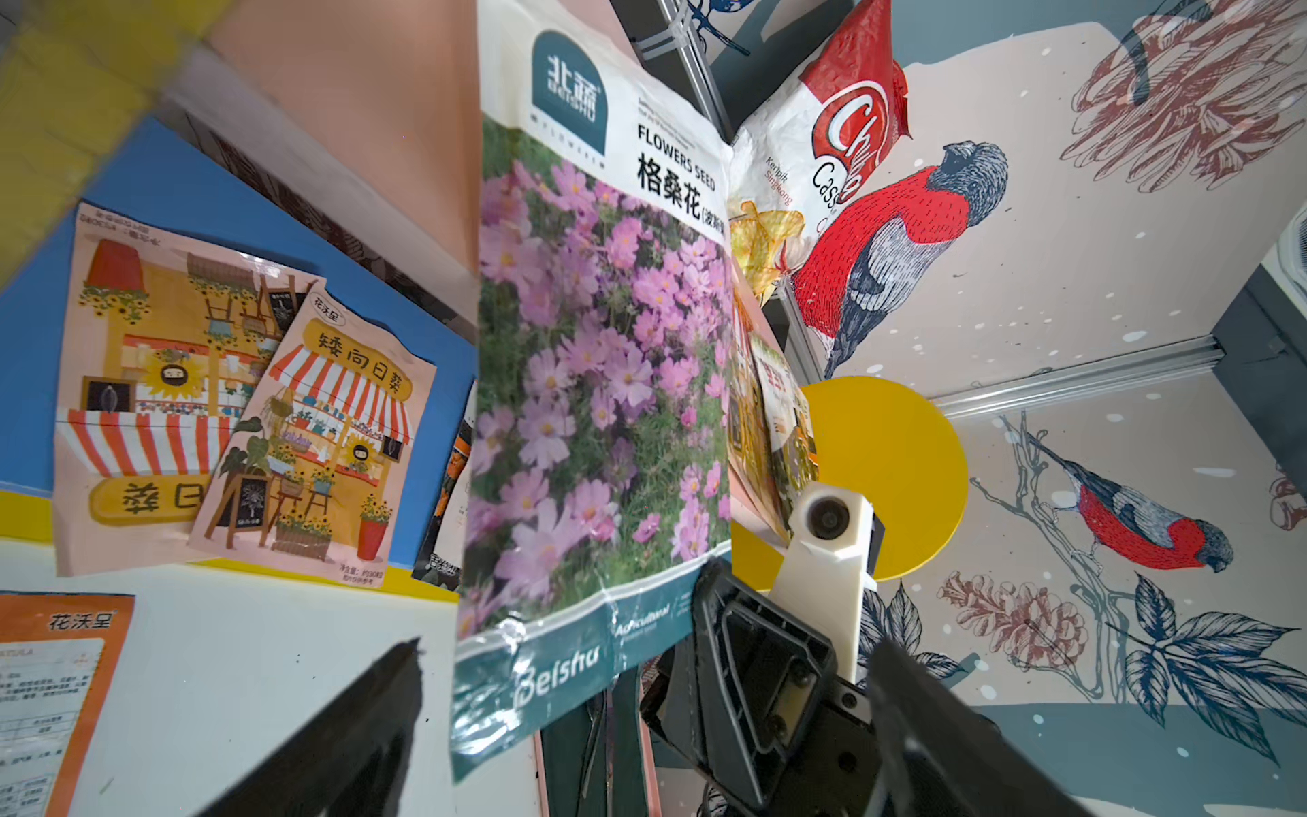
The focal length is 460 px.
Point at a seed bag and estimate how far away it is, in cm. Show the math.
Pixel: (596, 503)
Edge pixels: (587, 697), (612, 46)
Size in pixels = sqrt((612 - 587)**2 + (697 - 46)**2) = 651 px
True size ~ 16.5 cm
Distance = focal length * true size / size in pixels = 460 * 16.5 / 651 = 11.7 cm
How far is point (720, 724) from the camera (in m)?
0.16
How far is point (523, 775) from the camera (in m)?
0.56
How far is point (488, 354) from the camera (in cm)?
9.7
